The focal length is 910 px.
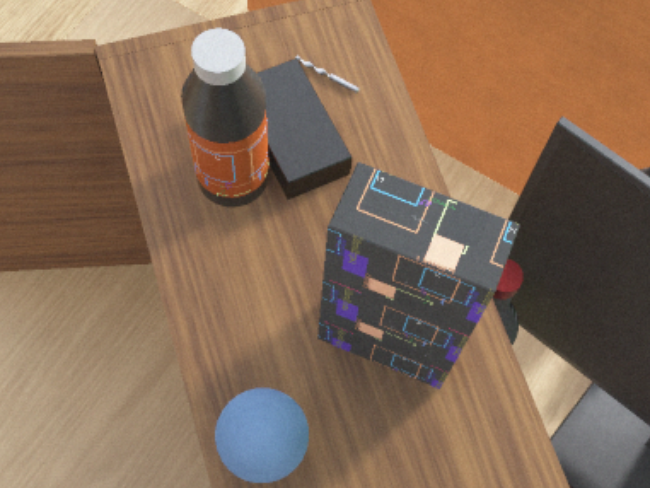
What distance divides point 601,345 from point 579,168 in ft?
0.808

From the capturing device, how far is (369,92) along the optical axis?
68.8 cm

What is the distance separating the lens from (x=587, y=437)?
0.987 meters

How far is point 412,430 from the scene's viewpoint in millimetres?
584

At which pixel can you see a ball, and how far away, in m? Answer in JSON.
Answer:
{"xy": [261, 435], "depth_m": 0.523}

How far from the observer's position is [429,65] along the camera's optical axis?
4.905ft

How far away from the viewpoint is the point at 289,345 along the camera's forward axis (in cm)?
60.4

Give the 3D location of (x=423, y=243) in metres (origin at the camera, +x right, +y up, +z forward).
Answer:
(0.048, 0.000, 0.444)

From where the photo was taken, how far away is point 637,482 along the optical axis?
3.179 ft

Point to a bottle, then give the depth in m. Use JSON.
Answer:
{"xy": [226, 120], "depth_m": 0.546}

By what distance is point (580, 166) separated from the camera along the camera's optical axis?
27.09 inches

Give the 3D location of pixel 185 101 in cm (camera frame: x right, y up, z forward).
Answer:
(-8.4, 8.6, 55.4)

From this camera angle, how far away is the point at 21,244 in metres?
0.988

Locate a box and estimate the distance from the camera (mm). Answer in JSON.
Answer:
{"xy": [408, 273], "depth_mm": 457}
